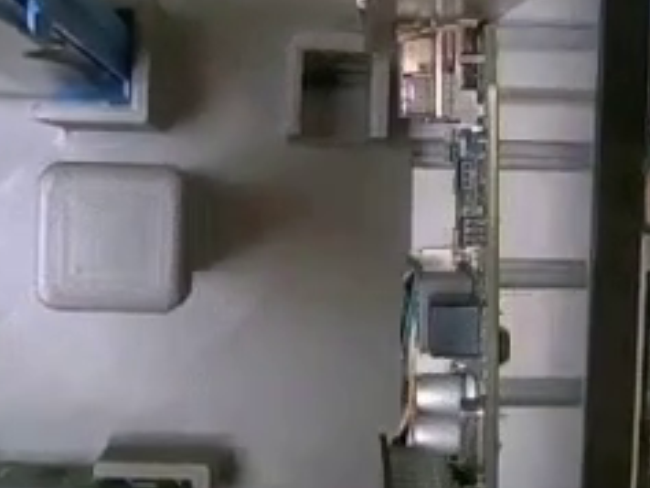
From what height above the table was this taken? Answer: approx. 34.4 cm
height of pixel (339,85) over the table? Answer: approx. 2.1 cm
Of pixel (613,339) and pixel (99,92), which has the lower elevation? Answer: pixel (613,339)
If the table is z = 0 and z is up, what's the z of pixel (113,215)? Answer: approx. 13.7 cm
